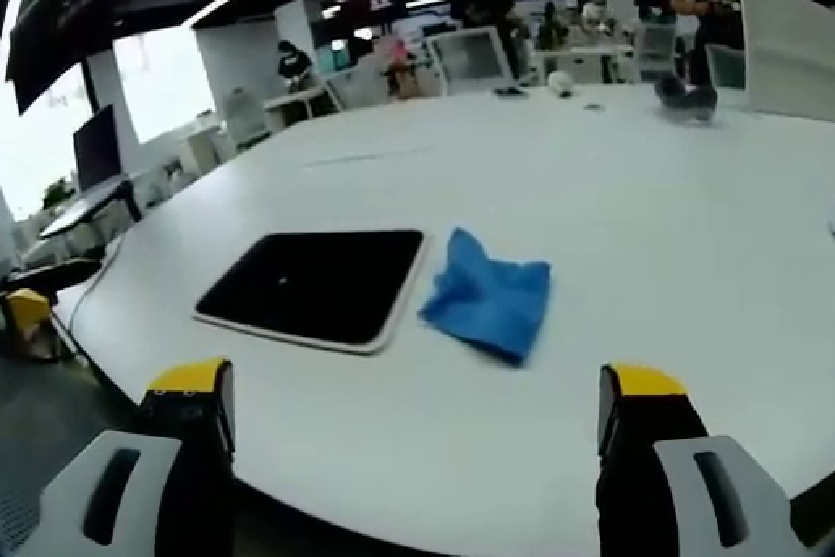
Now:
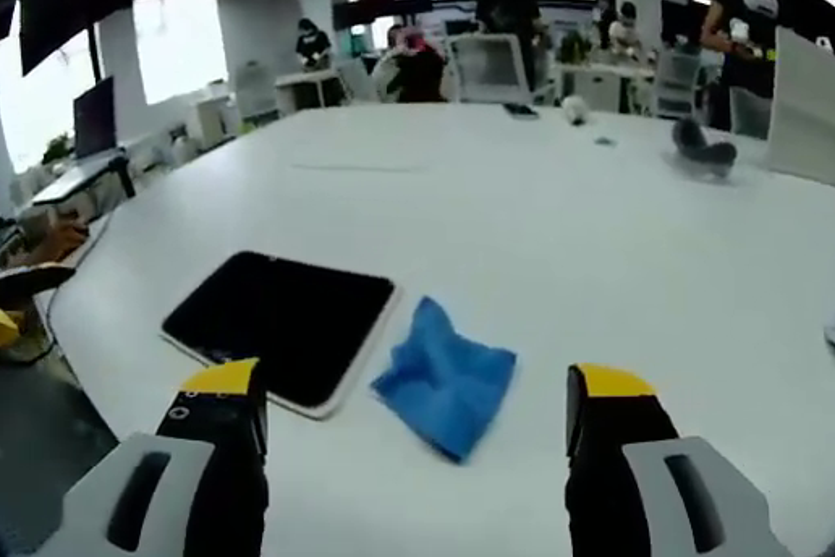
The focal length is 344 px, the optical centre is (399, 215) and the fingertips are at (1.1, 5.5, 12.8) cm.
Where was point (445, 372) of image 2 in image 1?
[488, 286]
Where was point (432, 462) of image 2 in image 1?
[490, 369]
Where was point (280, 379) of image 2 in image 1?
[326, 328]
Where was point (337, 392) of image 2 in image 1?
[385, 328]
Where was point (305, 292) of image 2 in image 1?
[337, 254]
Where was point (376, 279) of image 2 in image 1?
[405, 232]
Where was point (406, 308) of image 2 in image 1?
[439, 246]
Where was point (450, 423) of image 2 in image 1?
[503, 329]
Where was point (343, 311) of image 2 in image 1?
[378, 263]
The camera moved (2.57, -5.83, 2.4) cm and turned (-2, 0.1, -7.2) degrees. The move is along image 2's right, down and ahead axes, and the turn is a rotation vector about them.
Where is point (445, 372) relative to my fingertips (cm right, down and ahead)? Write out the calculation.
Match in image 1: (488, 286)
Lens distortion: too large to triangulate
Depth: about 22.1 cm
Right of the camera: about 3.2 cm
Down from the camera: about 11.0 cm
Offset = (right, down, depth) - fingertips = (3.2, 11.0, 22.1) - (1.1, 5.5, 12.8) = (2.1, 5.5, 9.3) cm
Between the fingers? no
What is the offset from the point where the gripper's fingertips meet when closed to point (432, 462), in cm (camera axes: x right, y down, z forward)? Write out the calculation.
Match in image 1: (490, 369)
Lens distortion: too large to triangulate
Depth: about 17.9 cm
Right of the camera: about 2.2 cm
Down from the camera: about 15.9 cm
Offset = (right, down, depth) - fingertips = (2.2, 15.9, 17.9) - (1.1, 5.5, 12.8) = (1.1, 10.4, 5.1) cm
Between the fingers? no
